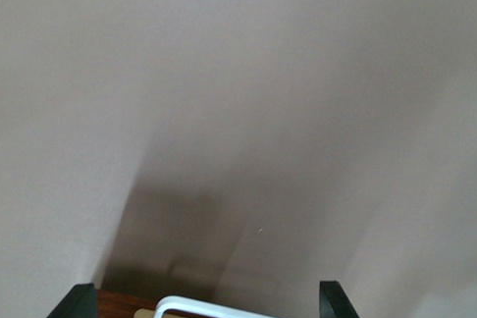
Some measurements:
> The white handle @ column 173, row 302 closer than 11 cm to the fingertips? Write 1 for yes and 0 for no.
0
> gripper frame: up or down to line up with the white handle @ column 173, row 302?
down
